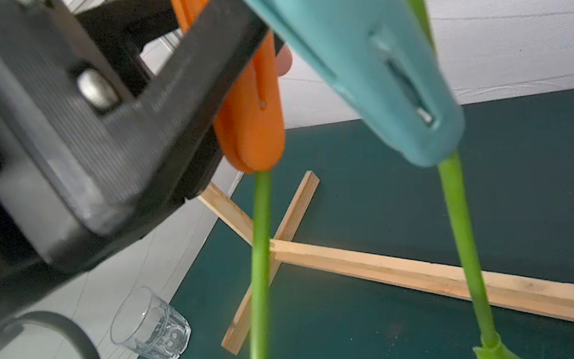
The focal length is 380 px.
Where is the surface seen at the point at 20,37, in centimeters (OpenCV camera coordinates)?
(-4.5, -2.2, 6.1)

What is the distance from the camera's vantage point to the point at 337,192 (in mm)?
585

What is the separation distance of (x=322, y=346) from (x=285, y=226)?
7.09 inches

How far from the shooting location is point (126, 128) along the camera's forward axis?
0.217 feet

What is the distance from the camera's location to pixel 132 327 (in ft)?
1.662

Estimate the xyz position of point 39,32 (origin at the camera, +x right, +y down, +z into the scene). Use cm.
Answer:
(-4.3, -2.3, 6.2)

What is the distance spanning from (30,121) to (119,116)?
0.048 feet

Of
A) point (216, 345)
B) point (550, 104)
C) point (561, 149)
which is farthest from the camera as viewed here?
point (216, 345)

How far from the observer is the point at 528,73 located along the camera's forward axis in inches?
20.01

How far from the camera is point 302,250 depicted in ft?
1.615

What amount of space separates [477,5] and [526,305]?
1.056 ft

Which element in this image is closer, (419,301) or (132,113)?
(132,113)

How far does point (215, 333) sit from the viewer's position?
1.765ft

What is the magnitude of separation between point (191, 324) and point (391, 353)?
32.2 cm

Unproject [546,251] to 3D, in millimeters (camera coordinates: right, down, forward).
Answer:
(233, 62, 372)

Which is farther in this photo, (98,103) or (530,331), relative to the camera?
(530,331)

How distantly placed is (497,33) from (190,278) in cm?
55.5

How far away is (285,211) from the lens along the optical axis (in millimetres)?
627

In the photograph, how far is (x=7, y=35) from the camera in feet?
0.197

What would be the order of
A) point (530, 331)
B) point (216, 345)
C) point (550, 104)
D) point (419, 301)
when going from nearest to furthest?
point (530, 331) → point (419, 301) → point (550, 104) → point (216, 345)

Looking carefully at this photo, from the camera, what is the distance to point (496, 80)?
0.534 meters

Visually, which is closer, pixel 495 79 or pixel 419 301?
pixel 419 301
